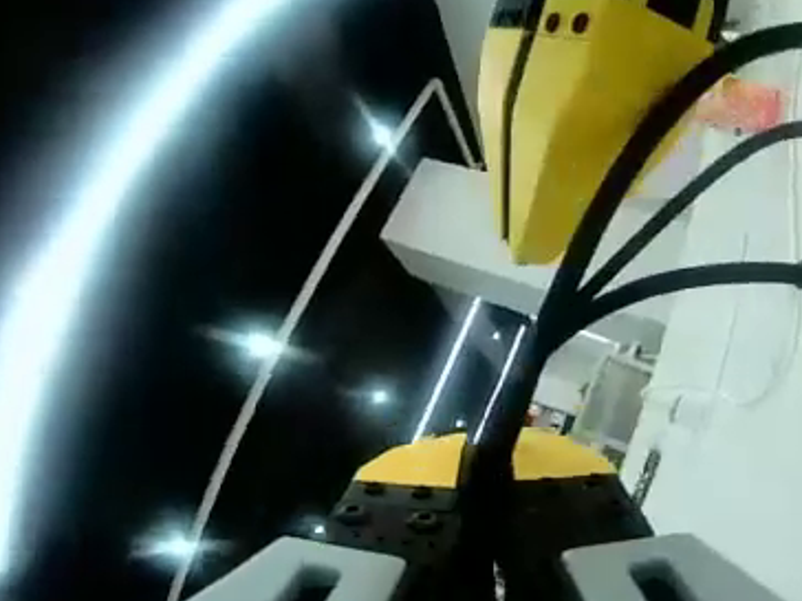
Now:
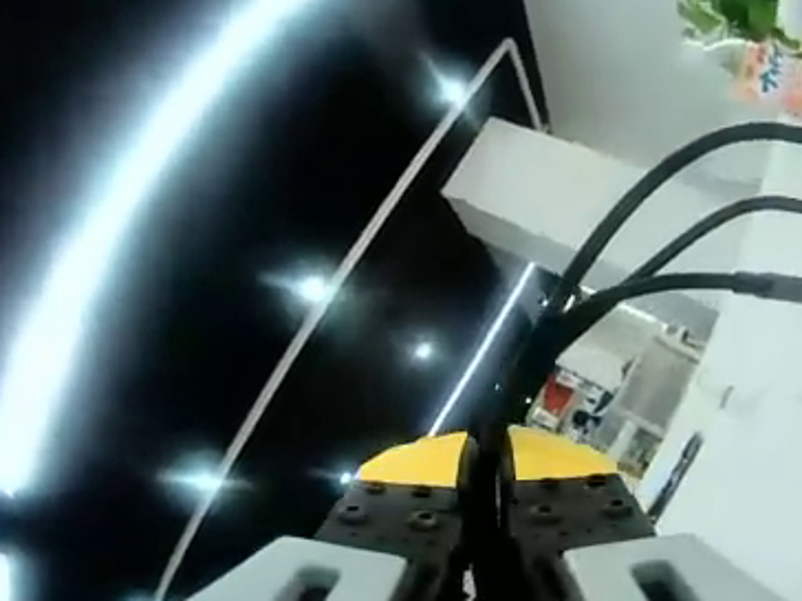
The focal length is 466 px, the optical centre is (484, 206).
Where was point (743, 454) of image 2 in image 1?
[700, 461]
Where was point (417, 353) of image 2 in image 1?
[372, 399]
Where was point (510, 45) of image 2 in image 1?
[436, 84]
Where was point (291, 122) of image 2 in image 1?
[227, 175]
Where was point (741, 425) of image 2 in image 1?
[696, 435]
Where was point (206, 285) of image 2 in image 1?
[155, 346]
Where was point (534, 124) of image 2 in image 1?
[467, 161]
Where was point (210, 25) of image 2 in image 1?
[142, 80]
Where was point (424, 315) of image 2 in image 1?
[374, 361]
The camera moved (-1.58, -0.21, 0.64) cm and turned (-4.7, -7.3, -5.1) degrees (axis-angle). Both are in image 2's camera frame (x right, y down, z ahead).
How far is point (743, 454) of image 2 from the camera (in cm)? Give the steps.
In image 1: (700, 461)
Lens distortion: too large to triangulate
Depth ~ 33.4 cm
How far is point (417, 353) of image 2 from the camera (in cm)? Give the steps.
In image 1: (372, 399)
Lens distortion: too large to triangulate
Depth ~ 408.4 cm
